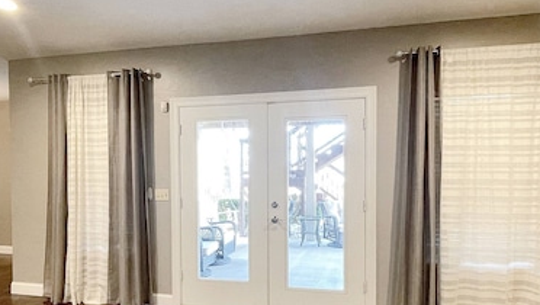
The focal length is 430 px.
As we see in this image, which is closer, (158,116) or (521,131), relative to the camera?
(521,131)

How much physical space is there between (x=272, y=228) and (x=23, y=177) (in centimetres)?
304

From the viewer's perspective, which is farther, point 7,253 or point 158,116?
point 7,253

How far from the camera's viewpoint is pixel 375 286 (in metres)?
3.91

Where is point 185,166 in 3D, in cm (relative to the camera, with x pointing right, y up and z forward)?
(-88, -15, 449)

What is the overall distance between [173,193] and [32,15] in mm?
2006

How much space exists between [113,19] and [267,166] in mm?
1881

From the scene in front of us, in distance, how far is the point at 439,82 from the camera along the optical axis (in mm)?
3774

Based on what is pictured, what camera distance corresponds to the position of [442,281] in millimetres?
3647

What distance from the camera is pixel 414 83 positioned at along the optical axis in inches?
150

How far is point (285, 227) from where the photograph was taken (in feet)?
13.6

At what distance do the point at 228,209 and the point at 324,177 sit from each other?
1028 mm

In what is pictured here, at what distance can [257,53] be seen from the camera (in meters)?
4.32

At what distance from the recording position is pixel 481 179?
363cm

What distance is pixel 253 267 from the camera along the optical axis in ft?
14.0

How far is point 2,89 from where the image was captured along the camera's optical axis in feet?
22.5

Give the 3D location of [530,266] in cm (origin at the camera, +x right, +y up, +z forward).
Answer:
(216, -95, 350)

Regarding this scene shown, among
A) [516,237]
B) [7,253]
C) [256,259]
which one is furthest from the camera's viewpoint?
[7,253]

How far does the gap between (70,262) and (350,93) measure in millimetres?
3432

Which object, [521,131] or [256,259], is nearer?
[521,131]

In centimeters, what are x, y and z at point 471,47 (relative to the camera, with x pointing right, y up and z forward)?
(172, 89, 376)

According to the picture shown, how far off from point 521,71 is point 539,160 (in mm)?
745

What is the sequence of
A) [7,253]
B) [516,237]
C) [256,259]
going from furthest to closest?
[7,253], [256,259], [516,237]
